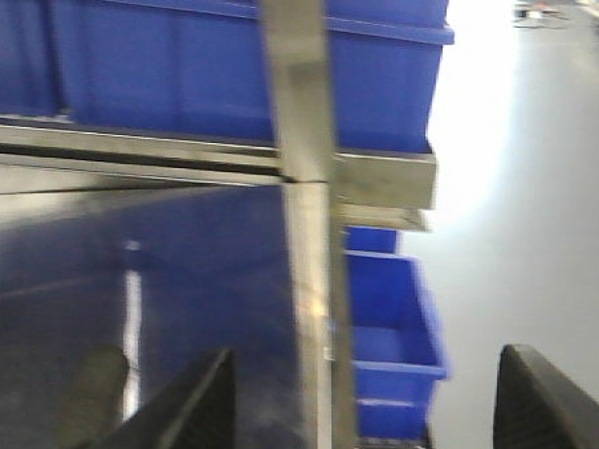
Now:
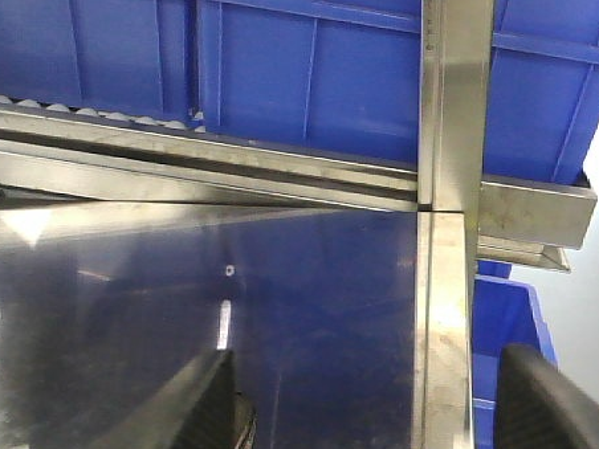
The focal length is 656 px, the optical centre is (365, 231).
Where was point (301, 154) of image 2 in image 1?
[169, 138]
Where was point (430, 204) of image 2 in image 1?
[292, 176]
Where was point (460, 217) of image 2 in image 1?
[321, 186]
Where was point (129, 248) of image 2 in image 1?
[0, 235]
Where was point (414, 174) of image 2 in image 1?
[276, 150]
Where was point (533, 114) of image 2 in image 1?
[378, 90]
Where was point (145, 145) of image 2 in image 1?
[13, 139]
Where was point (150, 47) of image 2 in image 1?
[10, 45]
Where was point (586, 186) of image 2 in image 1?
[429, 152]
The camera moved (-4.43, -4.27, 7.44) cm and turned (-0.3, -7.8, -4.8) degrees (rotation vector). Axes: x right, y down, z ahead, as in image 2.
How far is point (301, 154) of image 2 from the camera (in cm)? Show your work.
Match in image 1: (169, 138)
Lens distortion: small
Without the rotation = (169, 138) rotated by (0.3, 7.8, 4.8) degrees = (271, 125)
Disparity in x = 271 - 301 = -30 px
Pixels from centre = 271 - 365 = -94 px
Depth = (focal length * move right - pixels from centre * move ahead) / disparity = (656 * (-4.43) - (-94) * 7.44) / (-30) = (-2906.08 - (-699.36)) / (-30) = -2206.72 / (-30) = 73.6 cm
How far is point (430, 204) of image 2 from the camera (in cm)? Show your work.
Match in image 1: (292, 176)
Lens distortion: small
Without the rotation = (292, 176) rotated by (0.3, 7.8, 4.8) degrees = (386, 171)
Disparity in x = 386 - 430 = -44 px
Pixels from centre = 386 - 365 = 21 px
Depth = (focal length * move right - pixels from centre * move ahead) / disparity = (656 * (-4.43) - 21 * 7.44) / (-44) = (-2906.08 - 156.24) / (-44) = -3062.32 / (-44) = 69.6 cm
